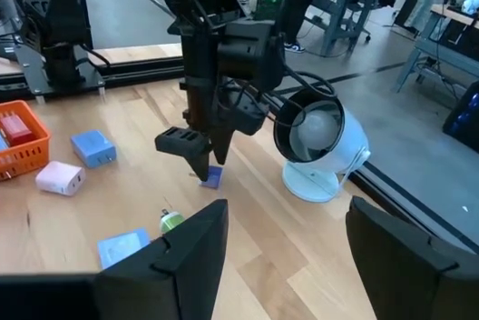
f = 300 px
Going to the blue block @ (95, 150) after the red block @ (19, 135), would the gripper head right or left? Answer in JSON. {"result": "right"}
If image x increased to the left instead, would the x of the blue block @ (95, 150) minus the x of the red block @ (19, 135) be positive or negative? Answer in JSON. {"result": "negative"}
